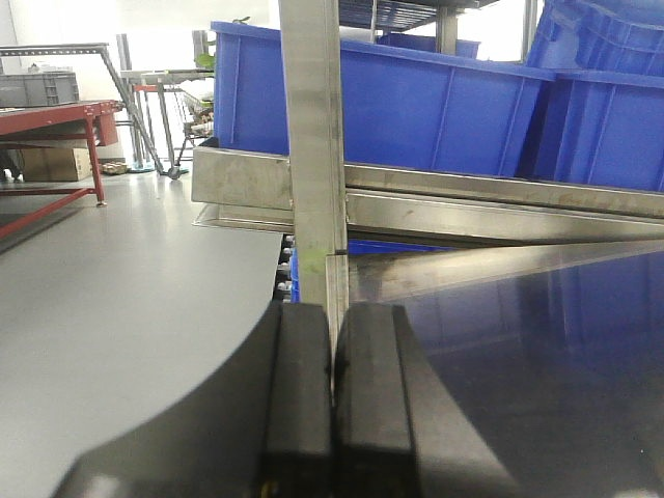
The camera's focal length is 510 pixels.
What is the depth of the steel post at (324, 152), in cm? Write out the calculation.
Real size ~ 5.9 cm
Opposite edges: (290, 154), (343, 151)
Size in the image = sqrt((343 - 290)**2 + (154 - 151)**2) = 53 px
Distance = focal length * real size / size in the image = 510 * 5.9 / 53 = 56.8 cm
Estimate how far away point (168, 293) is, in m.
2.121
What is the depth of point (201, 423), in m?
0.072
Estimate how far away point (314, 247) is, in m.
0.607
